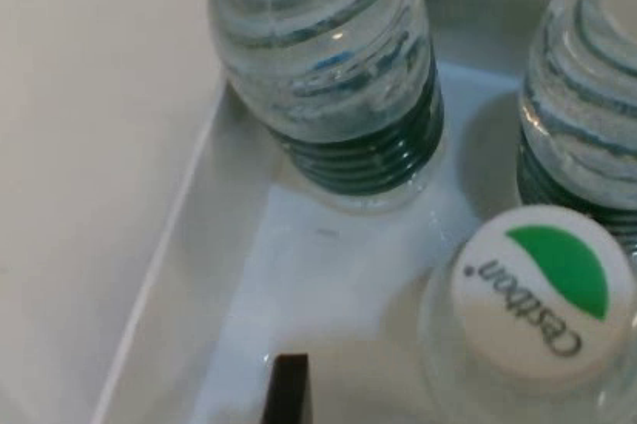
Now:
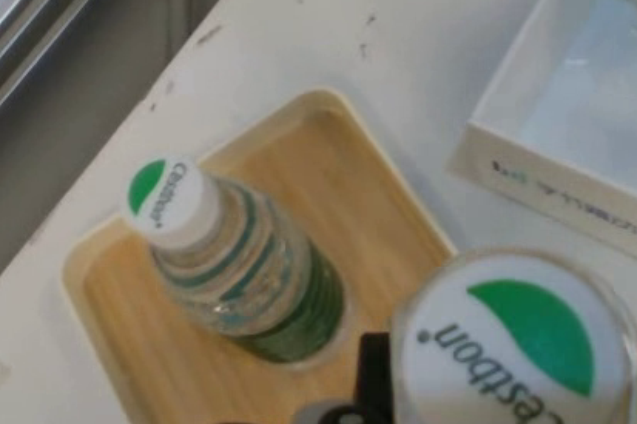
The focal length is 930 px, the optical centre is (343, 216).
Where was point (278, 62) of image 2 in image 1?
out of view
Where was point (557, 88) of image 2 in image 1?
[237, 333]
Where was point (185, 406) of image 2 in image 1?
out of view
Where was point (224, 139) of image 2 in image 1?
out of view
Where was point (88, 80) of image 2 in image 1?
out of view
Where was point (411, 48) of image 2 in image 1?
[46, 298]
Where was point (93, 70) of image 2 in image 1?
out of view
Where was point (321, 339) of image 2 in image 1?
out of view
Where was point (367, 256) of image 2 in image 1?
out of view
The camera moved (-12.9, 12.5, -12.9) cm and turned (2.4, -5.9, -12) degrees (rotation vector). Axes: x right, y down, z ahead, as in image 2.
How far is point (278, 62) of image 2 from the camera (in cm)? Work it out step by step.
Same point in image 1: out of view, so can't triangulate
Depth ≈ 55.2 cm
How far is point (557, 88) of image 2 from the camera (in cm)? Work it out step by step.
Same point in image 1: (237, 333)
Lens distortion: small
With the camera's turn undone = (237, 333) rotated by (-2.4, 5.9, 12) degrees = (306, 357)
Shift in y = 357 − 88 = 269 px
Pixels from centre = 357 − 216 = 141 px
Depth = (focal length × move down − pixels from centre × move ahead) / shift = (930 × 12.5 − 141 × (-12.9)) / 269 = (11625 − (-1818.9)) / 269 = 13443.9 / 269 = 50.0 cm
